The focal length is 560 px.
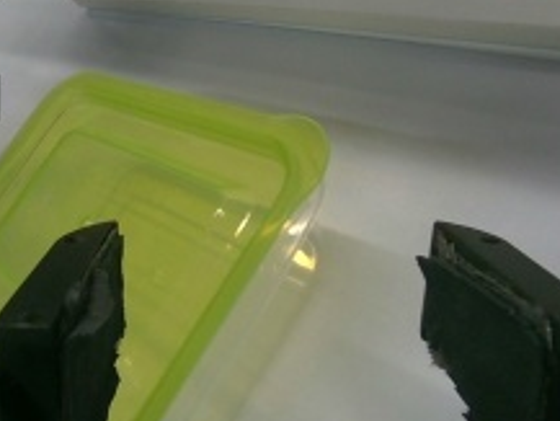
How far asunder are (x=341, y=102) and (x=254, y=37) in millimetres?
71

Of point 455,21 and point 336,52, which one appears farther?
point 336,52

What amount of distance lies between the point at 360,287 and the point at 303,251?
0.086ft

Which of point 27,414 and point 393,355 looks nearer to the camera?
point 27,414

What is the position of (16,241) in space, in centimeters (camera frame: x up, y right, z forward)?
(-1.2, -10.6, 21.6)

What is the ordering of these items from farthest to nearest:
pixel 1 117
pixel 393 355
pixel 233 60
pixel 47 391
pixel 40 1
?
pixel 40 1, pixel 1 117, pixel 233 60, pixel 393 355, pixel 47 391

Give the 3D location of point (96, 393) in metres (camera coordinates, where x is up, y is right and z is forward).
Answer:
(-0.027, -0.027, 0.080)

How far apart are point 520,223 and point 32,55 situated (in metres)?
0.34

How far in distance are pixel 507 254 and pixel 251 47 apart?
20.3cm

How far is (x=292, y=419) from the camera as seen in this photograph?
172 mm

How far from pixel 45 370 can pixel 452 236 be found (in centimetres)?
7.0

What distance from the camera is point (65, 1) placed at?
1.302 feet

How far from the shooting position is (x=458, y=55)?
212mm

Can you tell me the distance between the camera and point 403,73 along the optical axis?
0.720 feet

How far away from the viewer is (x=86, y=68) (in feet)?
1.10

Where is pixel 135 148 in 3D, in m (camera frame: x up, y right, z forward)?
(0.024, -0.057, 0.217)

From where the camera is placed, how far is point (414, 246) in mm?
183

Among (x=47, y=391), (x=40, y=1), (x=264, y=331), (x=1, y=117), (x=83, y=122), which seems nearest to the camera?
(x=47, y=391)

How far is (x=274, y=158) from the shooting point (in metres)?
0.17

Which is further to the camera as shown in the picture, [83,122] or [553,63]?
[83,122]

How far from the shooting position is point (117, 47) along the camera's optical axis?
330mm

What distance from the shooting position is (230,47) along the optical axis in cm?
27.7

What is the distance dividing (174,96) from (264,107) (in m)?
0.06
